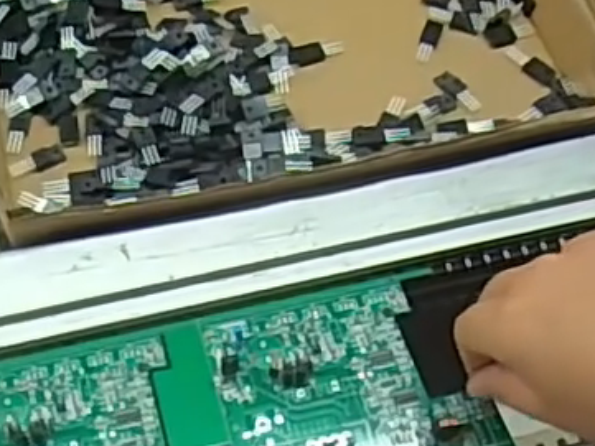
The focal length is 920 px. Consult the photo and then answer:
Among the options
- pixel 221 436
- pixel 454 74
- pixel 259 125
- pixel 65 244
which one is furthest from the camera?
pixel 454 74

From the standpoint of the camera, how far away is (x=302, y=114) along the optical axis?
1.571 ft

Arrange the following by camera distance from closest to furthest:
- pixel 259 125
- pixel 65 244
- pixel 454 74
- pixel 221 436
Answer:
pixel 221 436 → pixel 65 244 → pixel 259 125 → pixel 454 74

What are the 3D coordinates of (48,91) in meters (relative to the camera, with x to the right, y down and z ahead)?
(-0.129, -0.068, 0.471)

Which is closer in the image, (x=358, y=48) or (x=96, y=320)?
(x=96, y=320)

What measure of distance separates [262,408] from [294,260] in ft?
0.231

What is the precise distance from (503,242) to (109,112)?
203 millimetres

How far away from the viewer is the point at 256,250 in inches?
16.23

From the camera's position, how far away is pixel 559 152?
18.14 inches

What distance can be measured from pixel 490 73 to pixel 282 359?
209mm

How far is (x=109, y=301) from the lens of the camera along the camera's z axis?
39.6 centimetres

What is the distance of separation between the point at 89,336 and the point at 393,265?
139mm

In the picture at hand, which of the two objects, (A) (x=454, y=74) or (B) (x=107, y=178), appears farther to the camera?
(A) (x=454, y=74)

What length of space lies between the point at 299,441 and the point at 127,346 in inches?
3.32

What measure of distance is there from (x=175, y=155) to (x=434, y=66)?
0.510ft

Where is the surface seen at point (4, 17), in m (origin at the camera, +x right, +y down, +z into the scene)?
(-0.156, -0.110, 0.484)

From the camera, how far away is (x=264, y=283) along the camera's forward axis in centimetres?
40.9

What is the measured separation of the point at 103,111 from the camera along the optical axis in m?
0.464

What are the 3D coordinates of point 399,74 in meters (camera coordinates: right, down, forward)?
(0.054, -0.079, 0.500)

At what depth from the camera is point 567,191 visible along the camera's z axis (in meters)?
0.446

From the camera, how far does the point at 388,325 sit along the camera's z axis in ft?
1.343

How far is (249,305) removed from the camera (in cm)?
41.0
